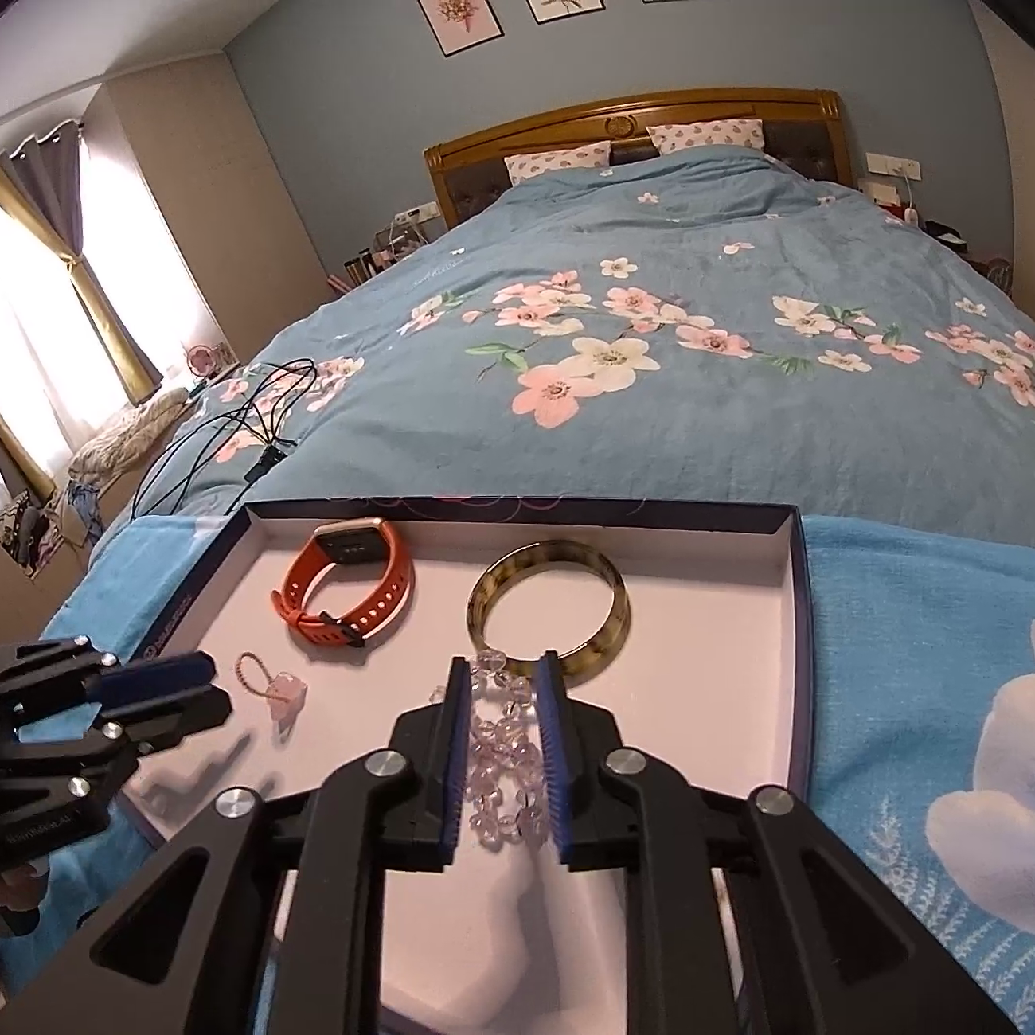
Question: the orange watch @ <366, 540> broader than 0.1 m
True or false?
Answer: False.

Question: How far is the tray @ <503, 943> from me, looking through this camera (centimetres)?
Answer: Its depth is about 11.1 cm.

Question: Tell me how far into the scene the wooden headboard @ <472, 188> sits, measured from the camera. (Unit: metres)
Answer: Roughly 1.733 m.

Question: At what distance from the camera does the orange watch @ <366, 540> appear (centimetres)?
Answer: Depth: 23.1 cm.

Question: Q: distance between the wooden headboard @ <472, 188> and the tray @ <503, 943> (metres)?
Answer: 2.372 m

